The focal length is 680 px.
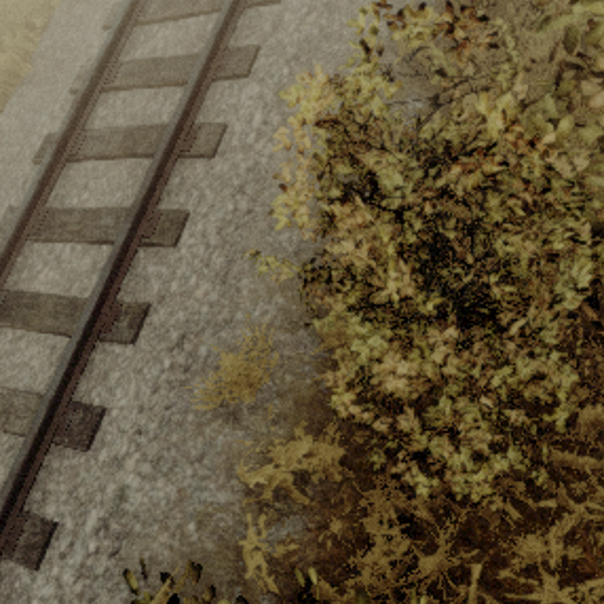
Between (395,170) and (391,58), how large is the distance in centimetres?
421

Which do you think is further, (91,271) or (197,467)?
(91,271)

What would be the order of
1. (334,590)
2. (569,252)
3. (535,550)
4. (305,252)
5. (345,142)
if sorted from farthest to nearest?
(305,252) → (334,590) → (535,550) → (345,142) → (569,252)

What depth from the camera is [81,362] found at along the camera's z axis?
5981mm

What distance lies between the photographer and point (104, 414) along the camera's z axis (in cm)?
566

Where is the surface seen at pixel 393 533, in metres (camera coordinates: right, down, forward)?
(0.66, 1.69, 4.74)

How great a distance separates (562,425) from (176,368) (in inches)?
128

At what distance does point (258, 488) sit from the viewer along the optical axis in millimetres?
5081

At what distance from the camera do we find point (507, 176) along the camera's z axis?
2.64 m

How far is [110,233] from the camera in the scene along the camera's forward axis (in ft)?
22.3

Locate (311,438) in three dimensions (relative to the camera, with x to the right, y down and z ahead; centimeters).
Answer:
(7, 104, 498)

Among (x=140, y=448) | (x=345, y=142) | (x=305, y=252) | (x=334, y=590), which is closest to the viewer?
(x=345, y=142)

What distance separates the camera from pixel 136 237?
6585 millimetres

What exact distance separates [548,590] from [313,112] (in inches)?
132

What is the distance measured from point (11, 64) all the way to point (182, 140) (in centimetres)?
379

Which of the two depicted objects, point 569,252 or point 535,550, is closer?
point 569,252

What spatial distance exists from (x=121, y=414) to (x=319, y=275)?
2718mm

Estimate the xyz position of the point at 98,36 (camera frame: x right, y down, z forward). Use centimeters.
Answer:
(-257, -322, 891)

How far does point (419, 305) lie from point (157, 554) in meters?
3.33

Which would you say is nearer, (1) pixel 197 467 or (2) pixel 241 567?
(2) pixel 241 567

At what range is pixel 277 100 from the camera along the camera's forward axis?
7.12 metres

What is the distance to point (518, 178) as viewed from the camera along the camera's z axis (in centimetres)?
266

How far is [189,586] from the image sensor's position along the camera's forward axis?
475 centimetres
